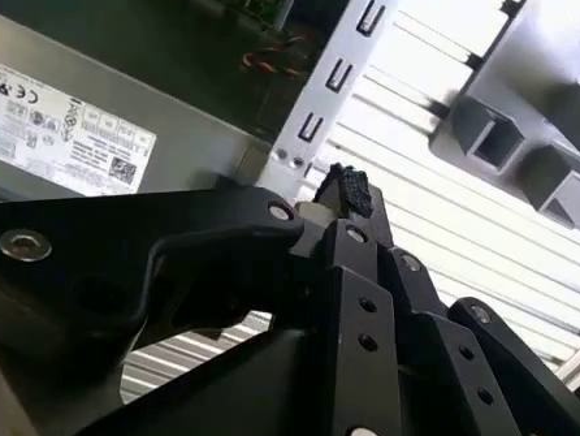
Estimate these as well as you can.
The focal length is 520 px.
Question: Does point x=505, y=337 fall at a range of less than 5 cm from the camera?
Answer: nope

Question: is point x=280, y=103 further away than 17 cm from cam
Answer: yep

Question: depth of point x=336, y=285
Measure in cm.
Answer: ~9.4 cm

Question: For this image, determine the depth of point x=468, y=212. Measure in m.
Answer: ~0.398 m

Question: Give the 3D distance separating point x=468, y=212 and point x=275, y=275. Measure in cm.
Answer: ~32.1 cm

